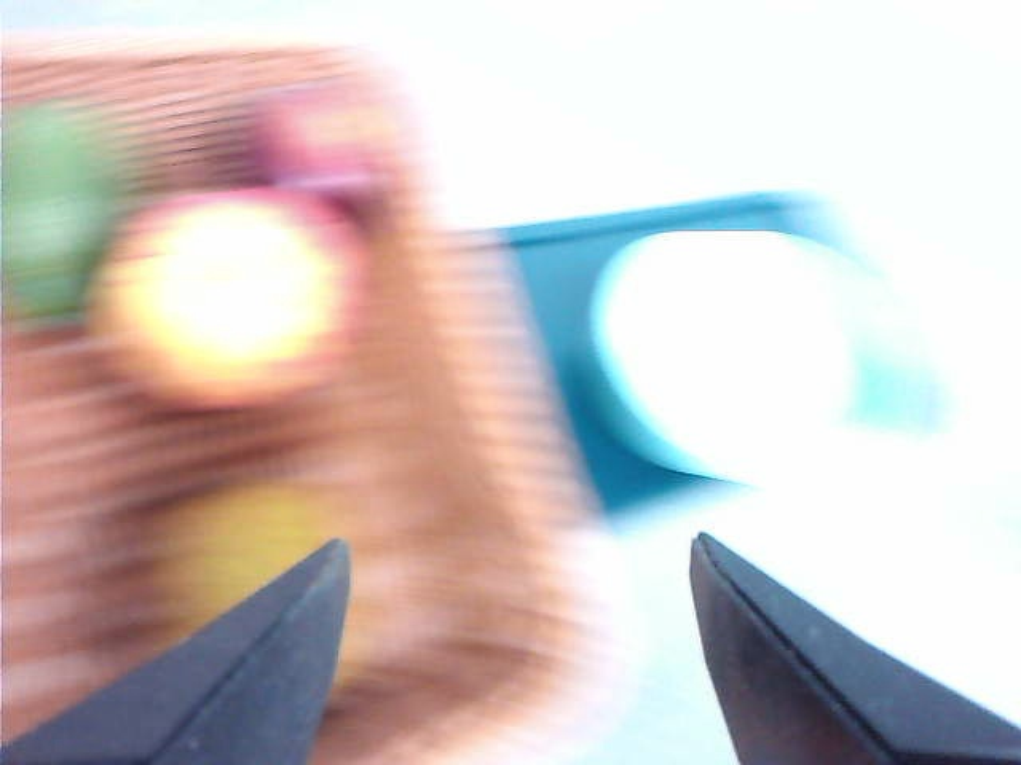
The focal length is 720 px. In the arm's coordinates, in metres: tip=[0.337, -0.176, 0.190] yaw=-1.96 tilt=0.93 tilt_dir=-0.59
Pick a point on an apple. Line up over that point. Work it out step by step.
Apple: pixel (225, 294)
Going straight down, the gripper lands at: (415, 692)
Gap right in the image ≈ -0.076 m
Gap up in the image ≈ 0.104 m
Image right, in the arm's axes = (cos(yaw), sin(yaw)) = (cos(-1.96), sin(-1.96)) = (-0.379, -0.925)
Image up, in the arm's axes = (-sin(yaw), cos(yaw)) = (0.925, -0.379)
Move = gap right * image right + gap up * image up = -0.076 * (-0.379, -0.925) + 0.104 * (0.925, -0.379) = (0.125, 0.031) m
New position = tip + move = (0.337, -0.176) + (0.125, 0.031) = (0.462, -0.145) m
Distance to move = sqrt(0.125^2 + 0.031^2) = 0.129 m
Already lined up (within 0.02 m)? 0.129 >= 0.02, so no
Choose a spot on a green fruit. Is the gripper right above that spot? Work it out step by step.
Green fruit: pixel (61, 176)
Going straight down, the gripper lands at: (415, 692)
Gap right in the image ≈ -0.135 m
Gap up in the image ≈ 0.146 m
Image right, in the arm's axes = (cos(yaw), sin(yaw)) = (cos(-1.96), sin(-1.96)) = (-0.379, -0.925)
Image up, in the arm's axes = (-sin(yaw), cos(yaw)) = (0.925, -0.379)
Move = gap right * image right + gap up * image up = -0.135 * (-0.379, -0.925) + 0.146 * (0.925, -0.379) = (0.186, 0.070) m
New position = tip + move = (0.337, -0.176) + (0.186, 0.070) = (0.523, -0.106) m
Distance to move = sqrt(0.186^2 + 0.070^2) = 0.199 m
Lined up (within 0.02 m)? 0.199 >= 0.02, so no
